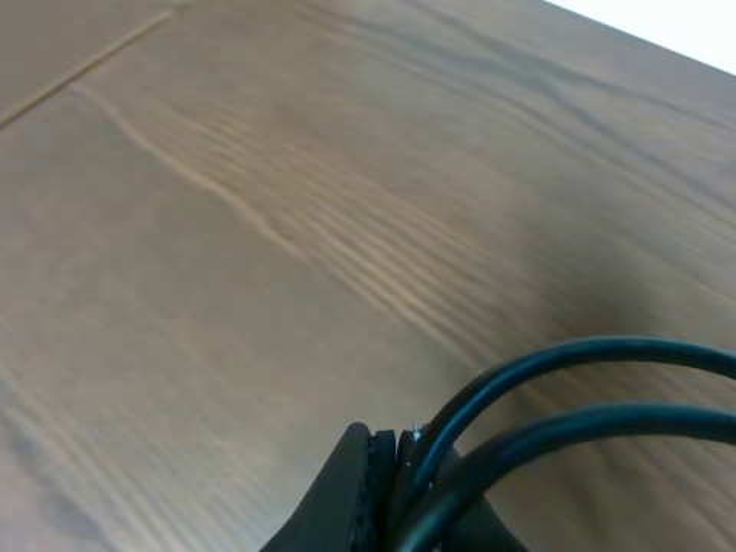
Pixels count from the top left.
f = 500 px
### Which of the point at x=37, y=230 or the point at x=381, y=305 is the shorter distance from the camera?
The point at x=381, y=305

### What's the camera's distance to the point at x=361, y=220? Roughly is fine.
355 mm

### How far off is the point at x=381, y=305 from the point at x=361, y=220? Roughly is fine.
69 mm

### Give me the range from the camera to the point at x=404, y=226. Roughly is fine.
350 mm

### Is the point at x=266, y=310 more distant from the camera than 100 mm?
Yep

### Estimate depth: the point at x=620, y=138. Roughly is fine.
373 mm

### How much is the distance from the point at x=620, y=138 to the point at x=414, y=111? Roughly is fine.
162 mm

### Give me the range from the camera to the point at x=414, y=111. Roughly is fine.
404 mm

